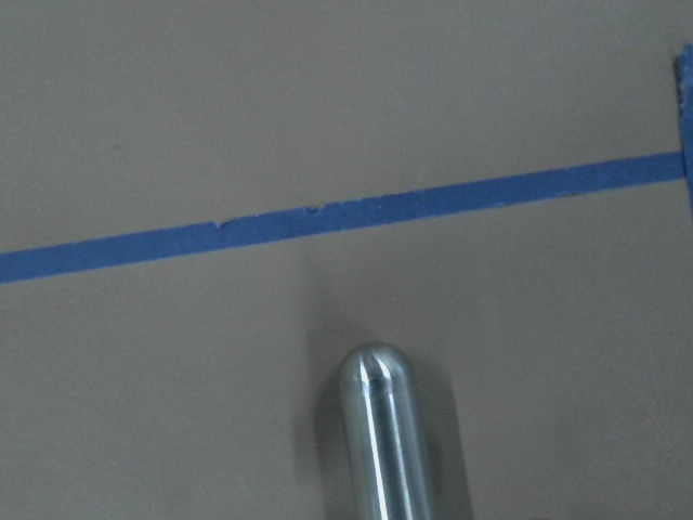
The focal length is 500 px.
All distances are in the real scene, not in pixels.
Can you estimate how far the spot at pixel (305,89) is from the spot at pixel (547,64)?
about 0.089 m
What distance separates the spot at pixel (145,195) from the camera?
about 0.177 m
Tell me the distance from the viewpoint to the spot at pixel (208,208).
about 0.177 m
